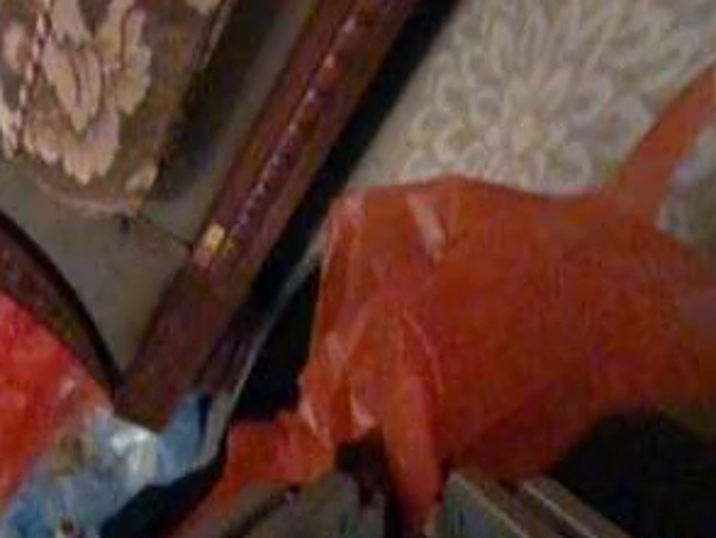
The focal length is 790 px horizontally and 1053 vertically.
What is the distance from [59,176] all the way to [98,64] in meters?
0.122

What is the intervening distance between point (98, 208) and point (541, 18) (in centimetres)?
49.2

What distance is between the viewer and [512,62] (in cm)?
79.1

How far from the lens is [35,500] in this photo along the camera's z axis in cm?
129.6

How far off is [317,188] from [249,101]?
221 mm

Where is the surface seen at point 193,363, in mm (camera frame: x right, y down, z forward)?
(-227, 97, 1094)

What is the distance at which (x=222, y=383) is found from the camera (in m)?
1.142

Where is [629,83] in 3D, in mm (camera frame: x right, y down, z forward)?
(219, -113, 638)

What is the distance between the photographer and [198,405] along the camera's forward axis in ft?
4.106

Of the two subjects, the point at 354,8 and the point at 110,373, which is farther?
the point at 110,373

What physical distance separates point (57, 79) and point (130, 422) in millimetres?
528

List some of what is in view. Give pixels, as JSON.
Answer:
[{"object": "red film", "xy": [502, 307]}]

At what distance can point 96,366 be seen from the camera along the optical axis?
1097 millimetres

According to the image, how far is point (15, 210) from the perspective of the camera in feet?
3.094

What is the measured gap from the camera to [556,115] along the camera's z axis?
2.325 ft

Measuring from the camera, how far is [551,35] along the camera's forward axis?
74.5 centimetres
